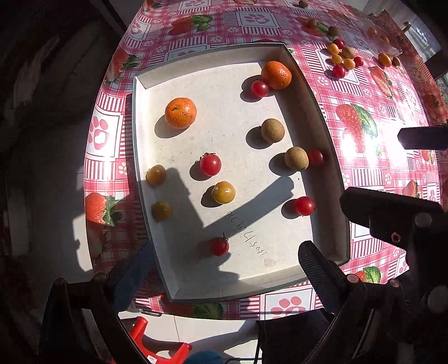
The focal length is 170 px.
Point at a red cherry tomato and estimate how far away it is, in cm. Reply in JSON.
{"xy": [210, 162], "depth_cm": 17.3}
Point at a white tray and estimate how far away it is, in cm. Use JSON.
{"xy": [212, 77], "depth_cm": 19.9}
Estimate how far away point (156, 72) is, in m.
0.181
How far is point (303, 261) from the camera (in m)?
0.096
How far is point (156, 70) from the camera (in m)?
0.178
